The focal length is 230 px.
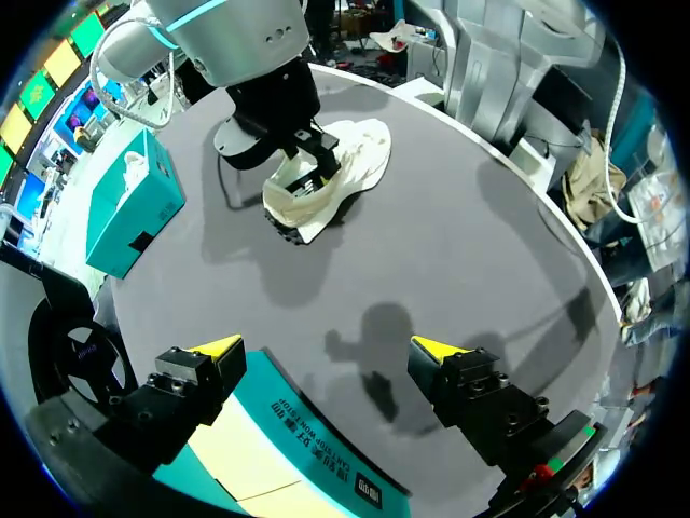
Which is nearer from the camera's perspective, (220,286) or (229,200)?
(220,286)

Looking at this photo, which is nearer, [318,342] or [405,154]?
[318,342]

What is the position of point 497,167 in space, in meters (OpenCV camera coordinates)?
(0.357, -0.202, 0.388)

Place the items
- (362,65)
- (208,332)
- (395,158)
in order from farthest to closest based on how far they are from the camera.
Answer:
1. (362,65)
2. (395,158)
3. (208,332)

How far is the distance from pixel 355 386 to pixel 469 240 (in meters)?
0.30

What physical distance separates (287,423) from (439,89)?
52.70 inches

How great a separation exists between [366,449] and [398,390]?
0.367 ft

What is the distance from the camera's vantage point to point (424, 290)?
1.073ft

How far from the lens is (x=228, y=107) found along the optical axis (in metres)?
0.60

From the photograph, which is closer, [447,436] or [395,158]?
[447,436]

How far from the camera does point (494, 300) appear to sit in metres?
0.30

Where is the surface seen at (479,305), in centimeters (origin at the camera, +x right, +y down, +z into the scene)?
(22.4, 7.5, 30.5)

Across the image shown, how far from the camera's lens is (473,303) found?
0.31 m

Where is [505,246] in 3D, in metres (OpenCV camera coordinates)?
(0.301, -0.021, 0.330)

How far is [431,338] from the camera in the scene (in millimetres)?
301

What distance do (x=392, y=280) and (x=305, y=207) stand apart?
169 millimetres

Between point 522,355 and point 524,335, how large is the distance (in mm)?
36

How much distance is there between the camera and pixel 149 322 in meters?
0.37

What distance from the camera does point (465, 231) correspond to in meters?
0.35

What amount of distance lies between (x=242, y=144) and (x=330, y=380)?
0.32 metres

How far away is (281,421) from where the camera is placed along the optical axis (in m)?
0.20

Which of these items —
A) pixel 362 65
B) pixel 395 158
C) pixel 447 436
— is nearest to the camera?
pixel 447 436

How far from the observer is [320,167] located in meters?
0.28
